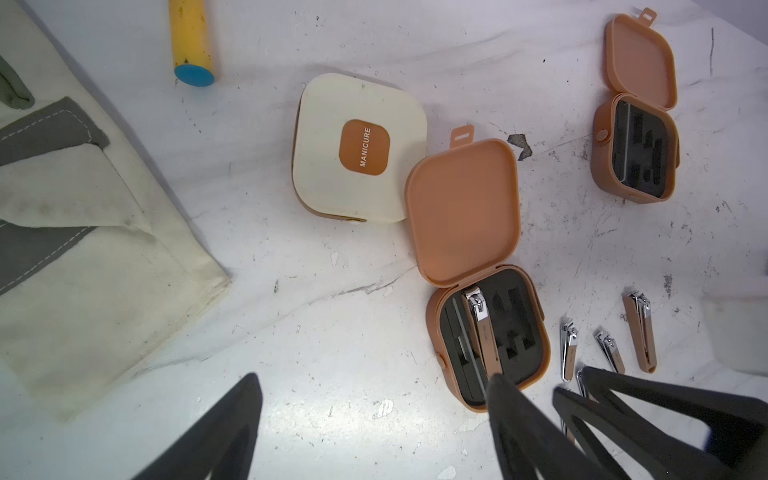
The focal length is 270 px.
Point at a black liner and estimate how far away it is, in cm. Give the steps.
Position in the image: (646, 147)
Opposite edges: (637, 189), (643, 110)
Span in the image = sqrt((643 - 637)**2 + (189 - 110)**2) = 79 px
True span ~ 9.3 cm
Depth = focal length * true span / span in the image = 270 * 9.3 / 79 = 31.8 cm
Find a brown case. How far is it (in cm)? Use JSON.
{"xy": [462, 202], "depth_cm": 23.7}
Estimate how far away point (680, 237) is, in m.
0.346
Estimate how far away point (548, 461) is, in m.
0.070
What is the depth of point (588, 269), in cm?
30.4
